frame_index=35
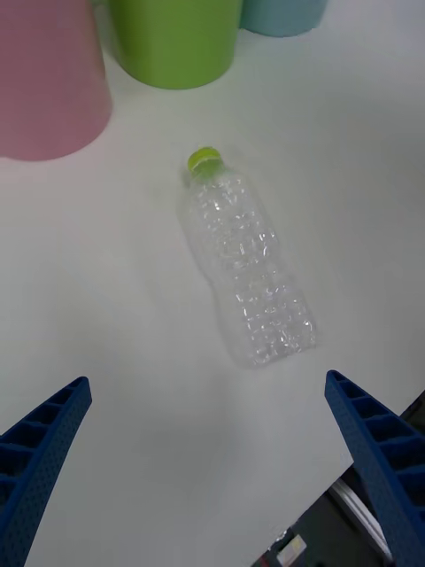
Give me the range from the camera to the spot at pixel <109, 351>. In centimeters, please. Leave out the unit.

27.6

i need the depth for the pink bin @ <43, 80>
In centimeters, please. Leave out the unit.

27.4

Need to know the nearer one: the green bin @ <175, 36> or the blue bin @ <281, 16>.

green bin

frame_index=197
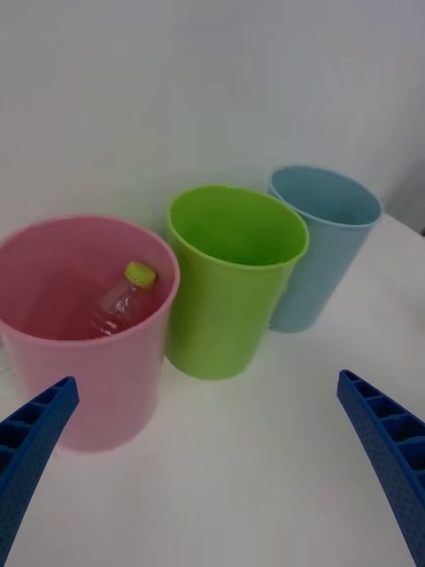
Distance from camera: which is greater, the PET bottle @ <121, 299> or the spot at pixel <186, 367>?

spot at pixel <186, 367>

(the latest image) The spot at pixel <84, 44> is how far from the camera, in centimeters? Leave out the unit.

34.9

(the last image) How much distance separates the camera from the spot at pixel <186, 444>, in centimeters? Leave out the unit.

41.2

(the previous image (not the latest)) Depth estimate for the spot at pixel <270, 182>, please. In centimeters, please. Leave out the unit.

34.6

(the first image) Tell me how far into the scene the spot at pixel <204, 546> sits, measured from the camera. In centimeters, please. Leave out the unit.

23.4

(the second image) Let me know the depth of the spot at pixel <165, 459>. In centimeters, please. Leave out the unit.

39.6

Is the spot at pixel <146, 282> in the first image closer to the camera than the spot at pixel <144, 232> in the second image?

yes

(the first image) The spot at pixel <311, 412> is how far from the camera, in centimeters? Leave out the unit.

26.7

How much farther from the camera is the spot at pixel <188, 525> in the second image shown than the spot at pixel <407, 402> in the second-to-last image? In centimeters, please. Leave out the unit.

7.9

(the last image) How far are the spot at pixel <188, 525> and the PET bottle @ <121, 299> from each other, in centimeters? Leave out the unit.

25.0

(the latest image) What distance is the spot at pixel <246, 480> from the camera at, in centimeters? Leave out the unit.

38.9

